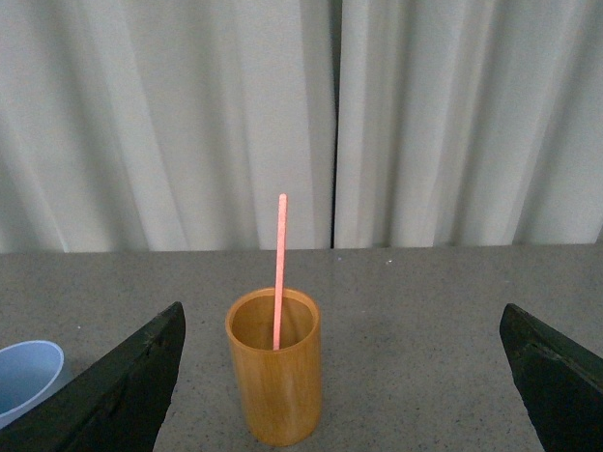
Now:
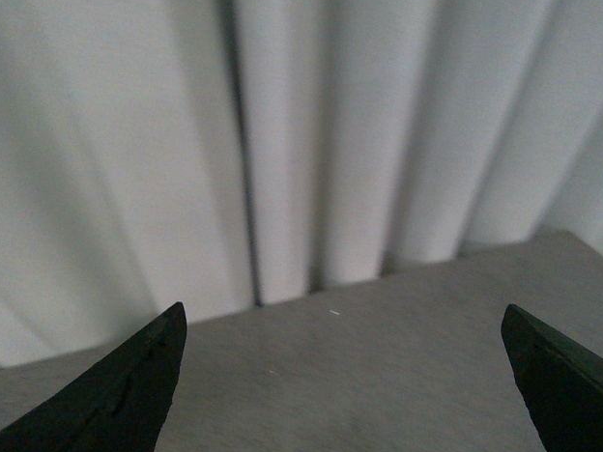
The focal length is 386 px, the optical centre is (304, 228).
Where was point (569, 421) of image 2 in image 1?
on the gripper
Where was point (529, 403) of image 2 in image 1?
on the gripper
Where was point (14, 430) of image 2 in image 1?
on the gripper
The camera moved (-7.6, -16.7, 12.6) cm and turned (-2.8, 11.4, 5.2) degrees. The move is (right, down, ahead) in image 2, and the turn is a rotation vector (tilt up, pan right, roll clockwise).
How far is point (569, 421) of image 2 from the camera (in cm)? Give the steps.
In image 1: it moves with the camera, so can't triangulate
Depth ≈ 7.7 cm
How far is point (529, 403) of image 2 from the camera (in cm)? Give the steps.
In image 1: it moves with the camera, so can't triangulate
Depth ≈ 8.9 cm
